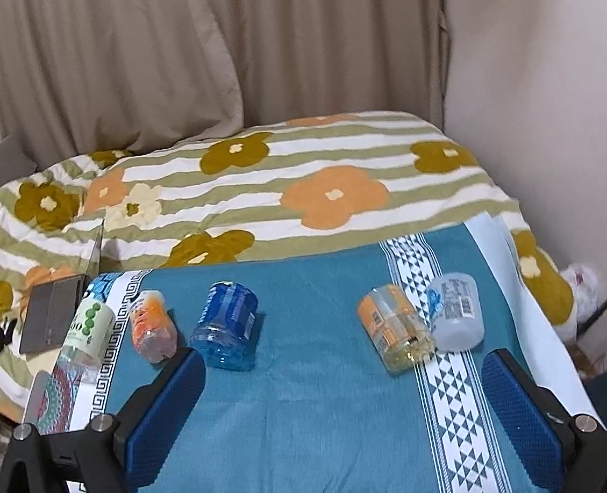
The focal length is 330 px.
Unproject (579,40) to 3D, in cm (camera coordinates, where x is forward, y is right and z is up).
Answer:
(45.9, 63.8, 51.5)

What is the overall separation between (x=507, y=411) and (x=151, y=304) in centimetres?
40.0

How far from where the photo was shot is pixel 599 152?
0.514 meters

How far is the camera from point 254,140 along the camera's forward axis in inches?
45.50

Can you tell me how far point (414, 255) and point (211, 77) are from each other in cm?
111.1

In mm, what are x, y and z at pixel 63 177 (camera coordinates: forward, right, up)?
(1186, -1102, 318)

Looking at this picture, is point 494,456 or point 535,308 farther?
point 535,308

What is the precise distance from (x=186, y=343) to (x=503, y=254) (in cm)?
43.9

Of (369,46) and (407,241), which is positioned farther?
(369,46)

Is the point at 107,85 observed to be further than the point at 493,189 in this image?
Yes

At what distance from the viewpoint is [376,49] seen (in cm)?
121.6

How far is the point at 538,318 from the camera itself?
0.919 feet

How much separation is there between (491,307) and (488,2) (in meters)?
1.048

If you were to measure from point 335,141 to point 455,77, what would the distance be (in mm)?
609

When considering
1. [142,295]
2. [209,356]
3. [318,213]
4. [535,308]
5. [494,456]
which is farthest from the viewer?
[318,213]

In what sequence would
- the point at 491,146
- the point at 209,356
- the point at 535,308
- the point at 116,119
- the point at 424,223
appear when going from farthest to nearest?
the point at 116,119 > the point at 491,146 > the point at 424,223 > the point at 209,356 > the point at 535,308

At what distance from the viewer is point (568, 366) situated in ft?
0.752

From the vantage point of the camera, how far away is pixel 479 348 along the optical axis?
0.328m

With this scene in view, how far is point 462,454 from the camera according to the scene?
246 mm

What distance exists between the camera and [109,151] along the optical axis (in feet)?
4.564

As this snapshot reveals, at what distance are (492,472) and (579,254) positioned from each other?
723 mm

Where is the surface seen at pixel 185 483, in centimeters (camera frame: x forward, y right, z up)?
(26.2, -13.2, -24.3)

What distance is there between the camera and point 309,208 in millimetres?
865
